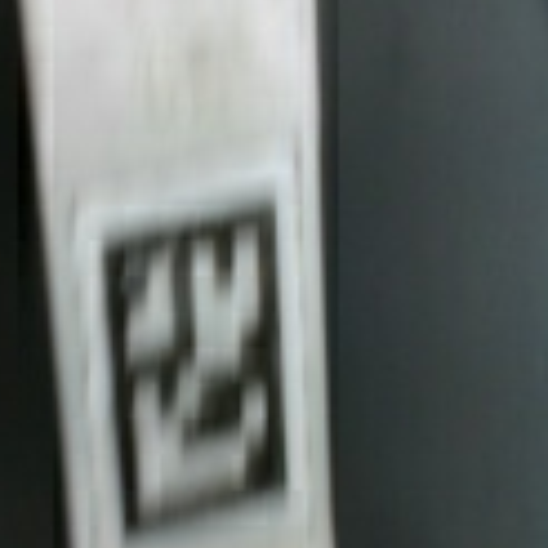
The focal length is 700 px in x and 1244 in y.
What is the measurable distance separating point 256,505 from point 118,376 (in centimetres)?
1.8

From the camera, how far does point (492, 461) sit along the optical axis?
121 mm

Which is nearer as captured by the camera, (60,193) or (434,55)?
(60,193)

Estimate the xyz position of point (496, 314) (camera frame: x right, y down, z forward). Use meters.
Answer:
(0.036, 0.004, 0.118)

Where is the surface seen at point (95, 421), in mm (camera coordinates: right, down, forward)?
(-20, 9, 76)

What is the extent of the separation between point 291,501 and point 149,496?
0.054 feet

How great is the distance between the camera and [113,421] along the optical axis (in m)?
0.076

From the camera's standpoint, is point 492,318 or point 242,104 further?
point 492,318

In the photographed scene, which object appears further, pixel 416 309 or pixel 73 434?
pixel 416 309

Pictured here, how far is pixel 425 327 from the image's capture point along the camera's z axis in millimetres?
116

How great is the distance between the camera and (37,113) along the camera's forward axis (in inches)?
2.84

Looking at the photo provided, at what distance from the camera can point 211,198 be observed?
0.251 ft

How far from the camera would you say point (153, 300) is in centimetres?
7.6

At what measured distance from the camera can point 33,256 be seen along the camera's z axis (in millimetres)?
100

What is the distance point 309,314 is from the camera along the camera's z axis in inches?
3.16

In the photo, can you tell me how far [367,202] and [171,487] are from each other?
4.6 centimetres

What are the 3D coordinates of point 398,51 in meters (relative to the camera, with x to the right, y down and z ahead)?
(0.019, -0.019, 0.110)

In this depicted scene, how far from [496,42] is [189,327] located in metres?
0.061

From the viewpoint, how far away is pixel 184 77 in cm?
7.5

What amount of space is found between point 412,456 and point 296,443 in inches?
1.67
